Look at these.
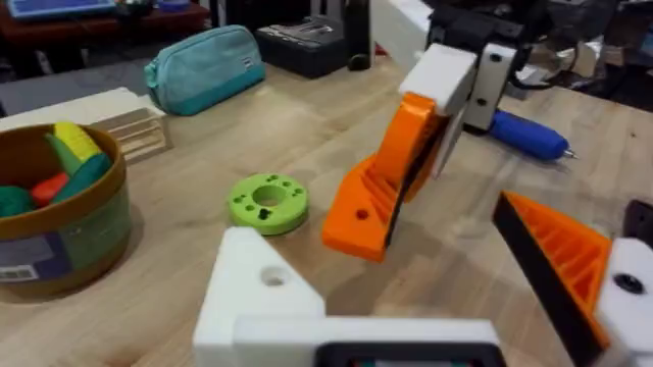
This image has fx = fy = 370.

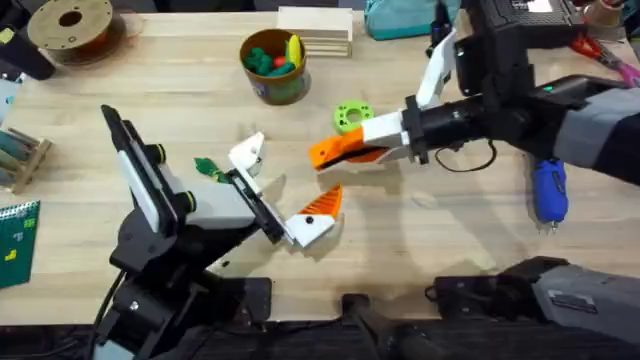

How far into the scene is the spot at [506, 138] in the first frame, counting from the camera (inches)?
About 22.8 in
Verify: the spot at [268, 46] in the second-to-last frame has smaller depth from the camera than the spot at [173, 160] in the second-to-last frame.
No
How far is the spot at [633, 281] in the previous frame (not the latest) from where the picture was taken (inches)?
About 4.2 in
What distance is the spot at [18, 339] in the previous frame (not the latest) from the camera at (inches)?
About 11.3 in
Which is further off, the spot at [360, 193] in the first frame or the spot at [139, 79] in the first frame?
The spot at [139, 79] in the first frame
